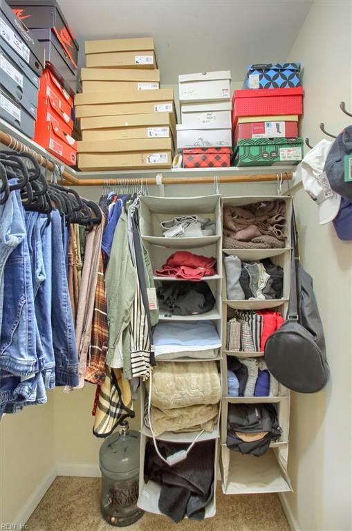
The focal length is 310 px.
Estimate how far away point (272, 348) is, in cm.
120.1
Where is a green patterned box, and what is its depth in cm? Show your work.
Pixel: (267, 151)
Edges: (234, 153), (302, 149)
Apparent size = √((302 - 234)² + (153 - 149)²) = 68 px
Actual size ≈ 30.4 cm
Distance = focal length × actual size / apparent size = 310 × 30.4 / 68 = 138.6 cm
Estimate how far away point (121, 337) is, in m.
1.22
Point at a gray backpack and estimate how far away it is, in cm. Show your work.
Pixel: (299, 335)
Edges: (293, 212), (300, 392)
Apparent size = √((300 - 293)² + (392 - 212)²) = 180 px
Actual size ≈ 69.2 cm
Distance = focal length × actual size / apparent size = 310 × 69.2 / 180 = 119.2 cm
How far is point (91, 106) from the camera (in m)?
1.40
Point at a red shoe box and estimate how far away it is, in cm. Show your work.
Pixel: (267, 102)
Edges: (233, 106), (302, 99)
Apparent size = √((302 - 233)² + (106 - 99)²) = 69 px
Actual size ≈ 31.0 cm
Distance = focal length × actual size / apparent size = 310 × 31.0 / 69 = 139.3 cm
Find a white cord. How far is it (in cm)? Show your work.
Pixel: (153, 432)
Edges: (149, 367), (175, 464)
Apparent size = √((175 - 149)² + (464 - 367)²) = 100 px
Actual size ≈ 41.4 cm
Distance = focal length × actual size / apparent size = 310 × 41.4 / 100 = 128.3 cm
